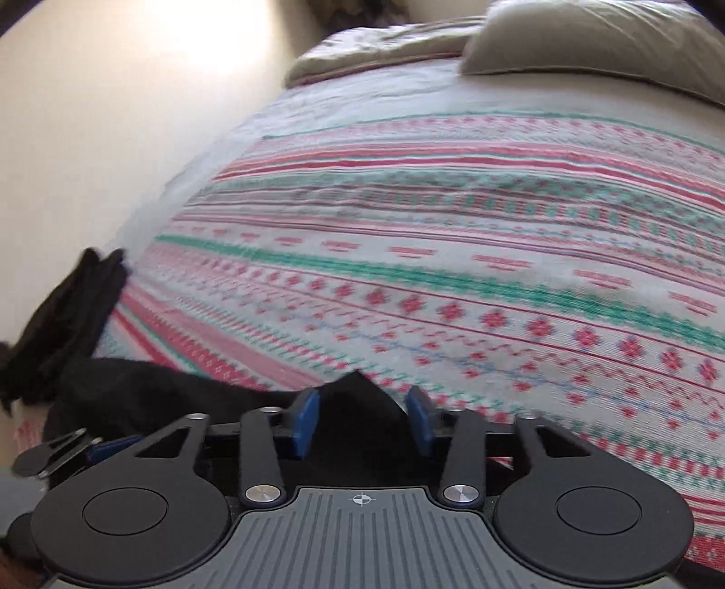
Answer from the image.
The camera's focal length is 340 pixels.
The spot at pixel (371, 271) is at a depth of 241 millimetres.
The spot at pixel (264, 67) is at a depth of 1355 millimetres.
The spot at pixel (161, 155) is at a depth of 1122 millimetres.
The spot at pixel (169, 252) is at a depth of 416 millimetres.
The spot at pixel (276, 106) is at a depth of 785 millimetres.
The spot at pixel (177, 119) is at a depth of 1123 millimetres.
